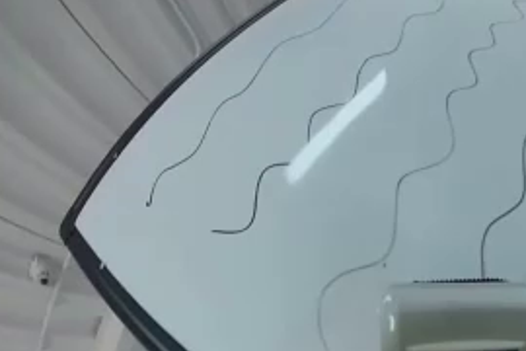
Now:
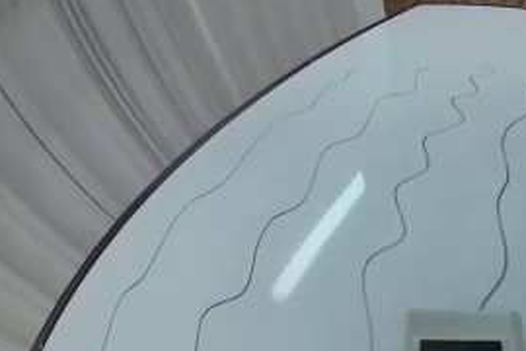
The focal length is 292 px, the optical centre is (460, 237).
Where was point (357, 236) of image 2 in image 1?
[443, 82]
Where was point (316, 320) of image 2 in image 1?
[414, 126]
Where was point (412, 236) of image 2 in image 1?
[483, 89]
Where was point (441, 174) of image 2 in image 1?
[505, 55]
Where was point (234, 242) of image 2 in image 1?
[338, 76]
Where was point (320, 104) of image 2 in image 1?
out of view
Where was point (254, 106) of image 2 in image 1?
out of view
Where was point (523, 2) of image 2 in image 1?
out of view
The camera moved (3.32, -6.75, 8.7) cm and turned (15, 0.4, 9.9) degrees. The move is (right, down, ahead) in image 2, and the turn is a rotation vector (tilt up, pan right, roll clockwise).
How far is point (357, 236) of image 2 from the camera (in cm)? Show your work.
Match in image 1: (443, 82)
Lens distortion: too large to triangulate
Depth by eye ≈ 19.2 cm
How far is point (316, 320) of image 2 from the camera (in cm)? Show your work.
Match in image 1: (414, 126)
Lens distortion: too large to triangulate
Depth by eye ≈ 15.4 cm
